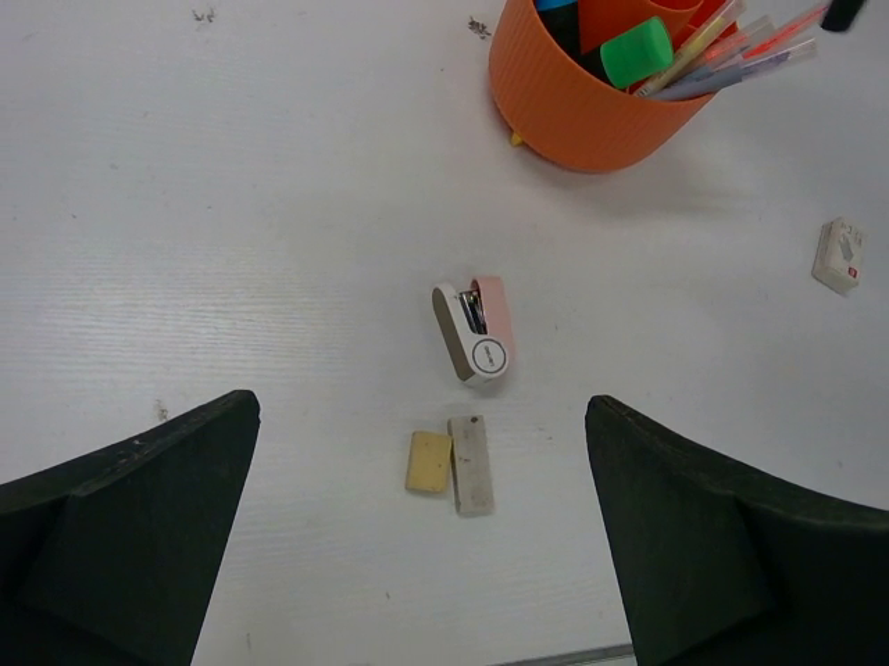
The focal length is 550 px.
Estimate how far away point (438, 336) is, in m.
0.336
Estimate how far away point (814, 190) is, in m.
0.455
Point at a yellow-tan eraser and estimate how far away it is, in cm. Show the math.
Position in the image: (431, 447)
Opposite edges: (426, 492), (433, 434)
Size in pixels = sqrt((433 - 426)^2 + (492 - 434)^2) = 58 px
Actual size ≈ 3.2 cm
Depth = focal length * actual size / size in pixels = 550 * 3.2 / 58 = 30.3 cm
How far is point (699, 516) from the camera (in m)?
0.085
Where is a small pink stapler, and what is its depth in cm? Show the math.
Position in the image: (474, 318)
Opposite edges: (467, 290), (487, 381)
Size in pixels = sqrt((487 - 467)^2 + (381 - 290)^2) = 93 px
Actual size ≈ 5.7 cm
Depth = focal length * actual size / size in pixels = 550 * 5.7 / 93 = 33.7 cm
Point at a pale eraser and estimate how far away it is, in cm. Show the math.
Position in the image: (838, 260)
Opposite edges: (818, 250), (862, 260)
Size in pixels = sqrt((862 - 818)^2 + (260 - 250)^2) = 45 px
Actual size ≈ 3.4 cm
Depth = focal length * actual size / size in pixels = 550 * 3.4 / 45 = 41.6 cm
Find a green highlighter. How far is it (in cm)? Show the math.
Position in the image: (636, 54)
Opposite edges: (593, 75), (669, 37)
Size in pixels = sqrt((669 - 593)^2 + (75 - 37)^2) = 85 px
Actual size ≈ 4.6 cm
Depth = focal length * actual size / size in pixels = 550 * 4.6 / 85 = 29.8 cm
